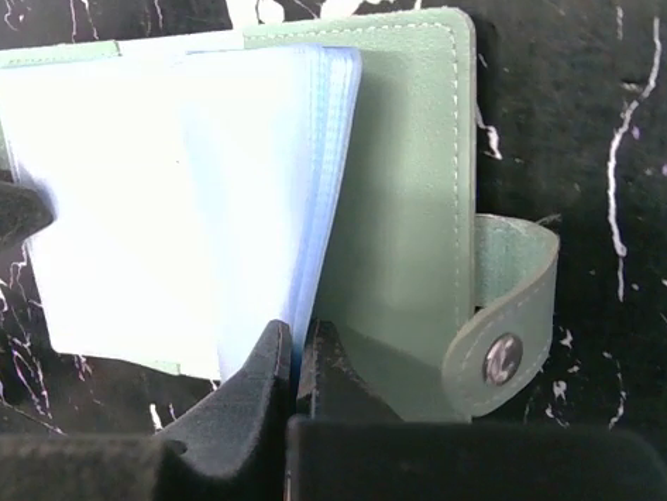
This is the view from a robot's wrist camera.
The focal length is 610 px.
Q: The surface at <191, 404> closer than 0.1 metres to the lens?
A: no
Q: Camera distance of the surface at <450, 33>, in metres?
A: about 0.121 metres
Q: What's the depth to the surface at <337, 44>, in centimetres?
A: about 13.4 centimetres
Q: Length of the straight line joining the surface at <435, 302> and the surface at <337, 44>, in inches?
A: about 2.4 inches
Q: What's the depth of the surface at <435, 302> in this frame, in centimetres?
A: about 13.9 centimetres
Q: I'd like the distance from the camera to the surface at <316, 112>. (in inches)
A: about 5.0 inches
